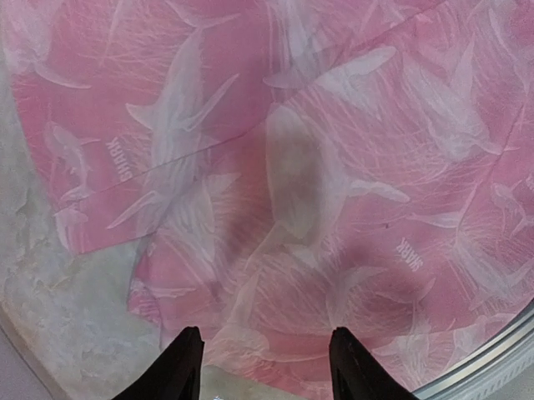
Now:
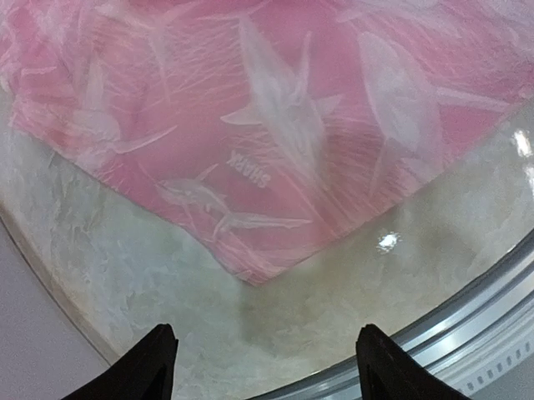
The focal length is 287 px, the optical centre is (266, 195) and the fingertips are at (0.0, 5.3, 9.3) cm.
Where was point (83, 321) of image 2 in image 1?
[28, 351]
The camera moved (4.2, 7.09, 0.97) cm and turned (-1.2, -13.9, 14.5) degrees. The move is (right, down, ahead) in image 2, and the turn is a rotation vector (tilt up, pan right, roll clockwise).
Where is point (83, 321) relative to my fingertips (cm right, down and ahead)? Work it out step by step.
Same point in image 1: (28, 351)
Lens distortion: too large to triangulate
Depth ≈ 22.2 cm
Right of the camera ≈ -17.9 cm
Down from the camera ≈ 12.2 cm
From the fingertips = (right, down, depth) - fingertips = (-17.9, 12.2, 22.2) - (0.0, 5.3, 9.3) = (-17.9, 6.9, 12.9) cm
Between the fingers? no
